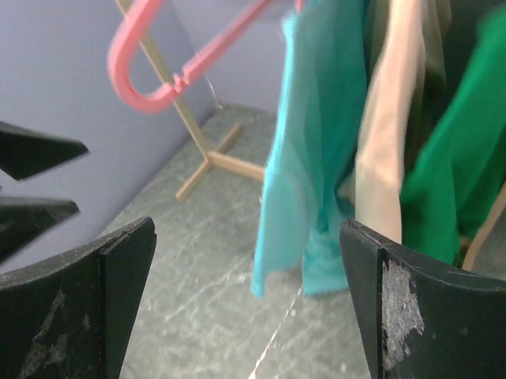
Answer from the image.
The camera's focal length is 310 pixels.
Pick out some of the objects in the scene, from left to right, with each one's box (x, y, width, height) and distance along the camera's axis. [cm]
pink plastic hanger: [108, 0, 167, 113], 27.0 cm
wooden clothes rack: [115, 0, 149, 201], 77.7 cm
beige cloth: [355, 0, 70, 243], 21.3 cm
wooden clothes rack: [463, 183, 43, 88], 49.5 cm

